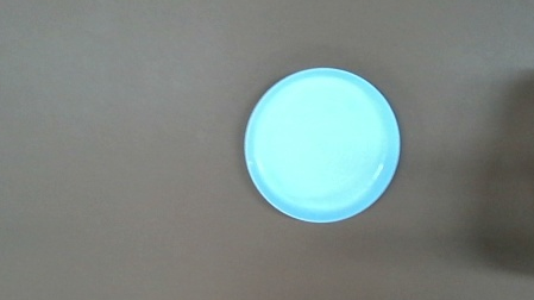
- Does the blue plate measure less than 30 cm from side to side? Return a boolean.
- true
